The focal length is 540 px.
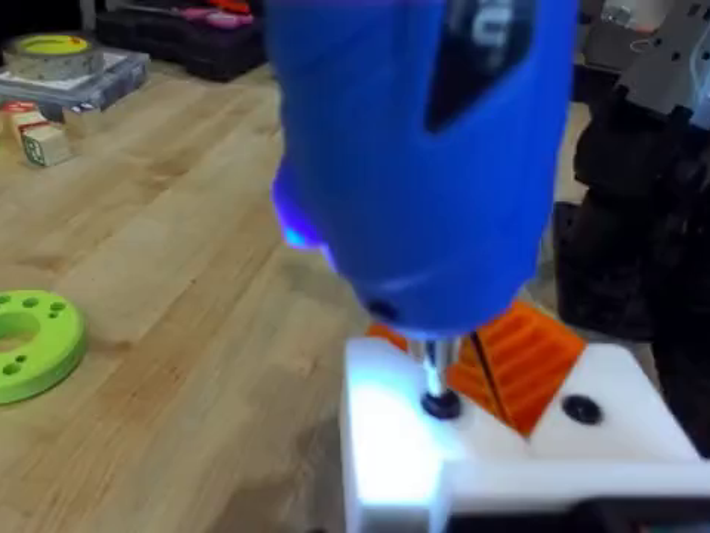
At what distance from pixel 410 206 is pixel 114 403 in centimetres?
31.0

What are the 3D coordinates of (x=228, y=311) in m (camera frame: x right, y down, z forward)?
(-0.095, 0.034, 0.400)

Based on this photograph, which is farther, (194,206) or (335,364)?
(194,206)

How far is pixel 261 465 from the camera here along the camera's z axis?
0.303m

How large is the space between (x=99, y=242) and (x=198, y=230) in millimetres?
84

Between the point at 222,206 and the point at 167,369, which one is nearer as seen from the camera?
the point at 167,369

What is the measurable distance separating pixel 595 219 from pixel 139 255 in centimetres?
38.9

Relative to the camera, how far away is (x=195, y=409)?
12.86 inches

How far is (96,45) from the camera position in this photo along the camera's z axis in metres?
0.676

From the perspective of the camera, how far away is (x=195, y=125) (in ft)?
2.172

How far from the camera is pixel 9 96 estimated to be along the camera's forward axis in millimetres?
611

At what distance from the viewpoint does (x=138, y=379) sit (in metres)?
0.338

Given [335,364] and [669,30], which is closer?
[335,364]

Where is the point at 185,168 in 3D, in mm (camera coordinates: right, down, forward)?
(-181, -105, 568)

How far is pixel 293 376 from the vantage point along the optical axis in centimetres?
35.9

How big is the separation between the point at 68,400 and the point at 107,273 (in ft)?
0.416

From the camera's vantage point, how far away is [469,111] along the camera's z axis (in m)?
0.062

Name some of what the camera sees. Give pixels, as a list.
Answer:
- lime-green round ring [3, 344]
- white wedge-shaped plastic holder [505, 453]
